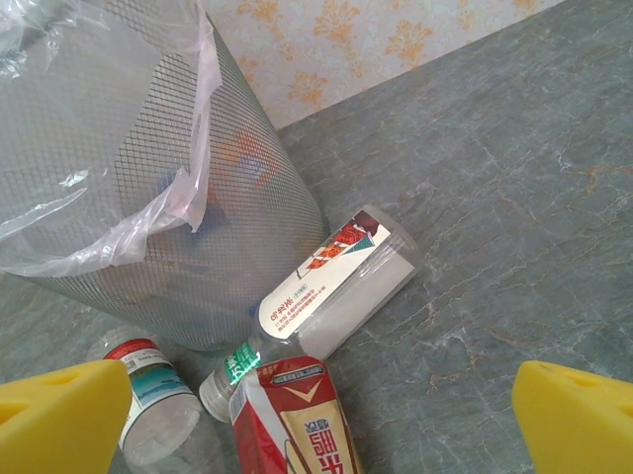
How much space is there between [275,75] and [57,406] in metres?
0.511

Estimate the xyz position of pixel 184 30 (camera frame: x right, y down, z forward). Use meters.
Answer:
(-0.075, -0.113, 0.212)

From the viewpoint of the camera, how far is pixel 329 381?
0.891 ft

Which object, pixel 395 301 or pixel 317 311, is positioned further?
pixel 395 301

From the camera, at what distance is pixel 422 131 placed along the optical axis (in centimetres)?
43.0

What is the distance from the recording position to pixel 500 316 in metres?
0.279

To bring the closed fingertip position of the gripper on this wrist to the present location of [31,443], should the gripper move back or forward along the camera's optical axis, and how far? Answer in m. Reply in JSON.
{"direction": "back", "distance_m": 0.030}

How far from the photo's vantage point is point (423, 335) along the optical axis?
0.296 meters

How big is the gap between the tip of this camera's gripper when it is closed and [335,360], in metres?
0.234

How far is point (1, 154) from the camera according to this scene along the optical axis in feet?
0.545

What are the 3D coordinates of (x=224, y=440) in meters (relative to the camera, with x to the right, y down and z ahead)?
(-0.080, 0.172, 0.318)

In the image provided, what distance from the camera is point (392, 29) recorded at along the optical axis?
47.6 cm

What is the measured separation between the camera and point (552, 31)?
1.417 feet

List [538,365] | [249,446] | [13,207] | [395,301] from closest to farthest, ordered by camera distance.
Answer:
[538,365] < [13,207] < [249,446] < [395,301]

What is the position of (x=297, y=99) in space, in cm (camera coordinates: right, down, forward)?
(-3.3, -19.0, 54.4)

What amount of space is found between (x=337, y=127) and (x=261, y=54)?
5.32 inches

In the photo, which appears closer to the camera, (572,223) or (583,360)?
(583,360)

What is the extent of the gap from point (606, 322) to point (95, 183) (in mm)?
314

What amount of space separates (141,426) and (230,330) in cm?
9.6

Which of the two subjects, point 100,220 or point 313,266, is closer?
point 100,220

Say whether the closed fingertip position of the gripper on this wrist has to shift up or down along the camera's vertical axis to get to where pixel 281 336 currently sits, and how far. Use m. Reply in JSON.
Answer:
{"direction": "down", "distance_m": 0.039}

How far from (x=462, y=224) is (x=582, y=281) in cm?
10.1

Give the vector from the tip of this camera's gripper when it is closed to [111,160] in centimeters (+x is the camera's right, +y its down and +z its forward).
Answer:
(-10.4, -7.1, 9.6)

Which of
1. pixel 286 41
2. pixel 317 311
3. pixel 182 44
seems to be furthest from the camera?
pixel 286 41

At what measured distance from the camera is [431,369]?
0.916ft

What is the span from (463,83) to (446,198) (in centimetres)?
17.3

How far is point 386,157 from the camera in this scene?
43.3cm
